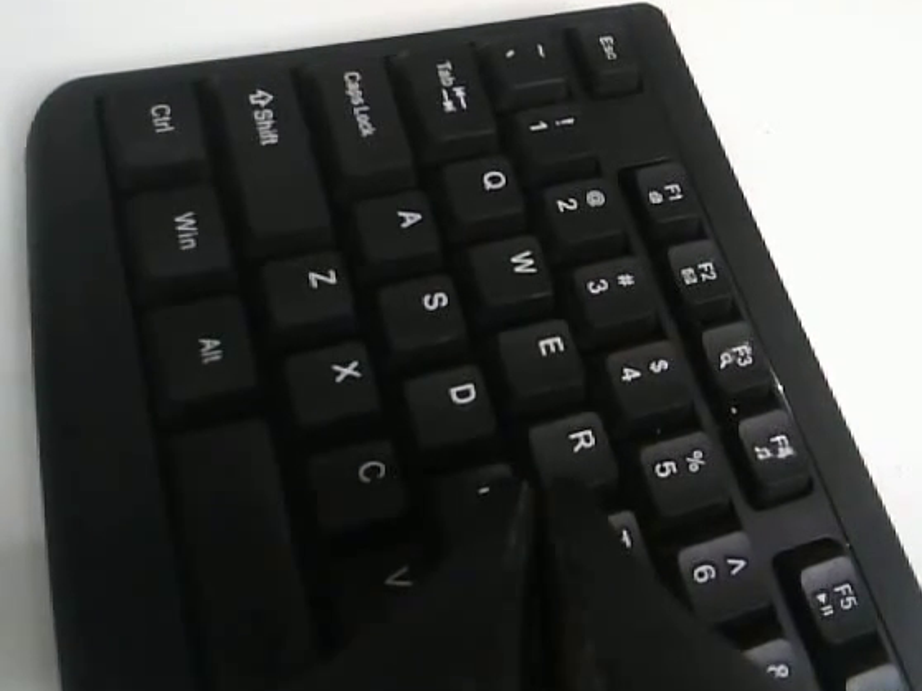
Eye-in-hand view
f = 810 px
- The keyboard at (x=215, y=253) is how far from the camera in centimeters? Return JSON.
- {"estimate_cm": 15.0}
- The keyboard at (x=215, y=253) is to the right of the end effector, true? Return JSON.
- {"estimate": false}
